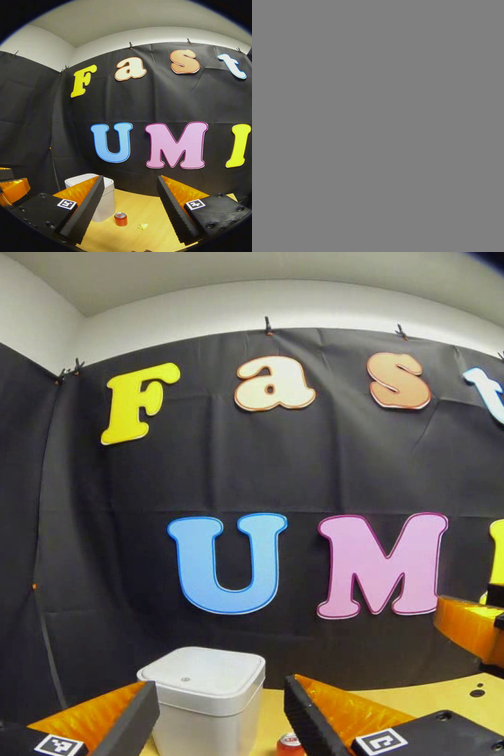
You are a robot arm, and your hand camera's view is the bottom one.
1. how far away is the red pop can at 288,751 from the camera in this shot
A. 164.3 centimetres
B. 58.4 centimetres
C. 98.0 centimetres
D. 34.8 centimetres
D
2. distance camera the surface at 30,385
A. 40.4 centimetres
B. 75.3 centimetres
B
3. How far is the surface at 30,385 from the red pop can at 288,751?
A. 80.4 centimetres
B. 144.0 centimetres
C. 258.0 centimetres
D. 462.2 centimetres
B
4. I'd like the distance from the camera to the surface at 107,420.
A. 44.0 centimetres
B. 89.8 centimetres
B
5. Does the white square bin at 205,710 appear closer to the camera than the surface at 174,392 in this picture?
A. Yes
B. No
A
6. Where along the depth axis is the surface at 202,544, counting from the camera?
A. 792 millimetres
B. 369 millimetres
A
